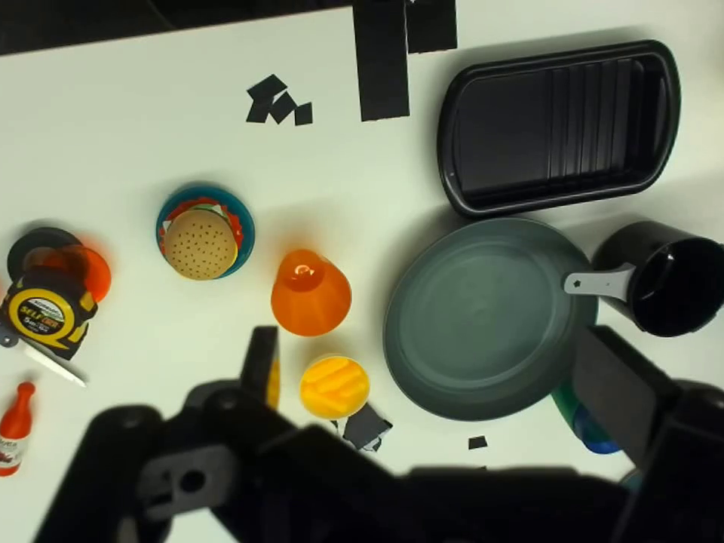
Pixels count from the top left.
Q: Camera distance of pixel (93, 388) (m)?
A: 0.598 metres
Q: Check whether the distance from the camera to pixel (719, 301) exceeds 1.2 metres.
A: no
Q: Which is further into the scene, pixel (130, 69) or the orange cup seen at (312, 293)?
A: the orange cup seen at (312, 293)
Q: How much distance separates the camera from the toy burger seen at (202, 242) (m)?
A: 0.505 metres
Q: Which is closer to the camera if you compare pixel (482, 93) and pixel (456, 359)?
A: pixel (482, 93)
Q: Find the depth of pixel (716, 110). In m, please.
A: 0.625 metres
